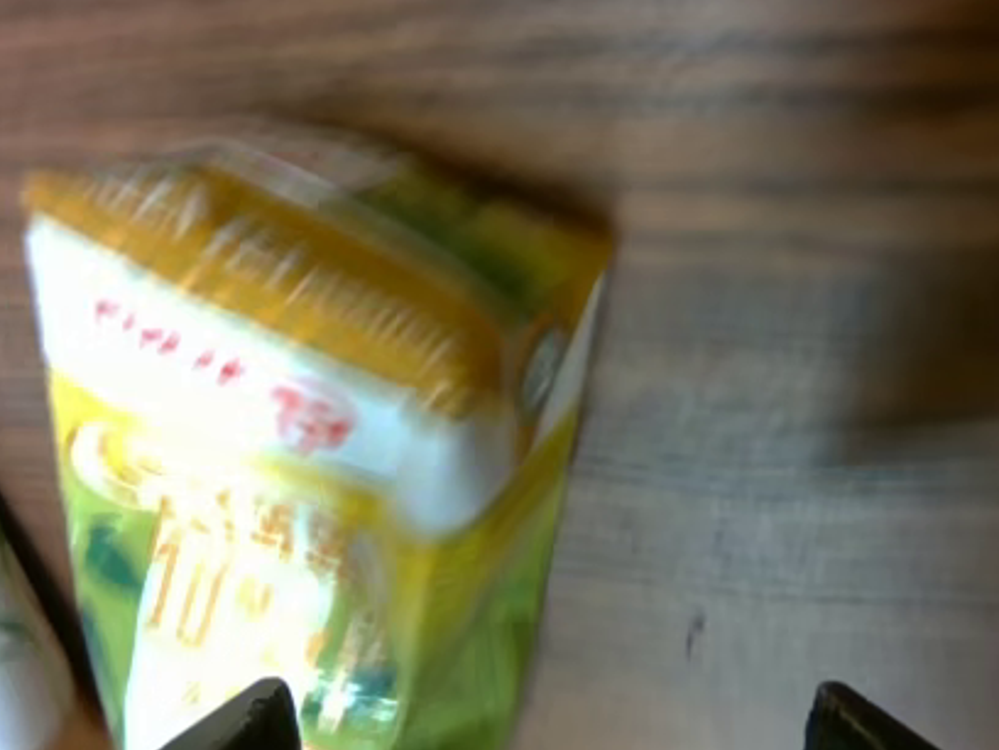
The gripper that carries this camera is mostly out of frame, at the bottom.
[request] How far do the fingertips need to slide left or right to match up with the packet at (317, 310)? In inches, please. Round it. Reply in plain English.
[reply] The left/right gap between the gripper fingers and the packet at (317, 310) measures 1 in left.
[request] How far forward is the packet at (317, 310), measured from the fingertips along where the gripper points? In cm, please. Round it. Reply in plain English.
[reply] Looking down the gripper's axis, the fingertips are behind the packet at (317, 310) by 1 cm.
